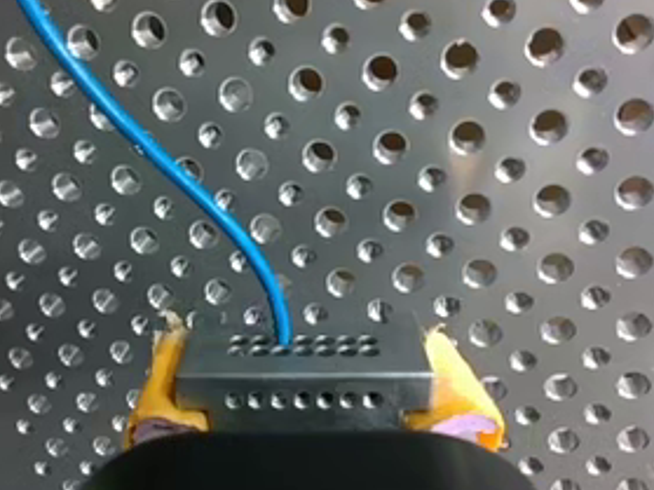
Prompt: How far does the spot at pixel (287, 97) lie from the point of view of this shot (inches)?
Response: 7.6 in, roughly.

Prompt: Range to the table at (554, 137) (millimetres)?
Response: Depth: 187 mm.

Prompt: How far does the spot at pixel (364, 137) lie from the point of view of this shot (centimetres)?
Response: About 19.3 cm from the camera.

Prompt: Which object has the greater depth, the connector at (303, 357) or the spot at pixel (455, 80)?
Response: My answer is the spot at pixel (455, 80).

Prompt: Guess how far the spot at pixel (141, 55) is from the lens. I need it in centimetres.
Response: I'd estimate 19.3 cm.

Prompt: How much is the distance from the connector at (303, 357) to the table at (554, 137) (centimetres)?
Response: Approximately 10.6 cm.

